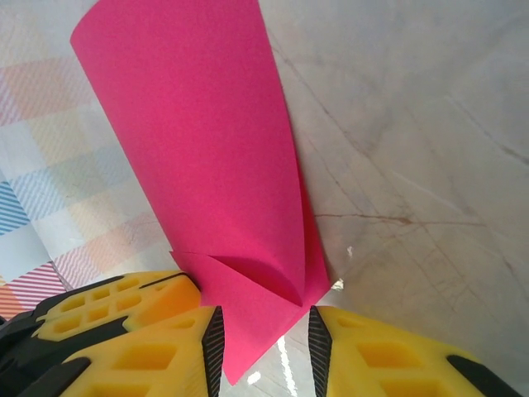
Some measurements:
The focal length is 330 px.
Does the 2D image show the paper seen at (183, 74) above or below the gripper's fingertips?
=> above
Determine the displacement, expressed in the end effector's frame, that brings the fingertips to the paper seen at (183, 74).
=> left: 25 millimeters / up: 64 millimeters / forward: 34 millimeters
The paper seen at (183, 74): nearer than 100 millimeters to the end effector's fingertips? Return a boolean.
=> true
